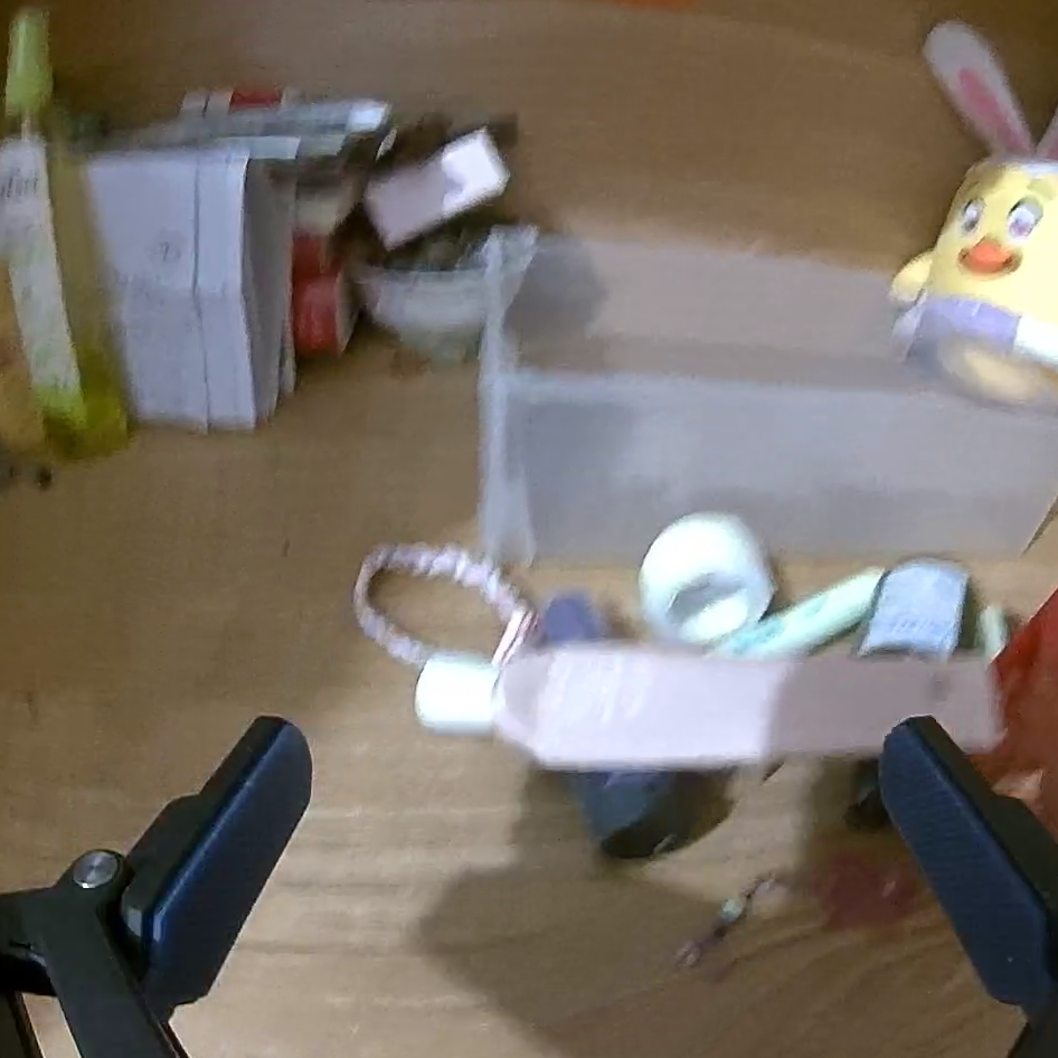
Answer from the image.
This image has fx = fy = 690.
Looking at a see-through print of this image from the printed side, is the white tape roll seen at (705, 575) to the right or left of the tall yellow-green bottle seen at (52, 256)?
right
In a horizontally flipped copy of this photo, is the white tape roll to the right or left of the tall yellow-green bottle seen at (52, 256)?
left
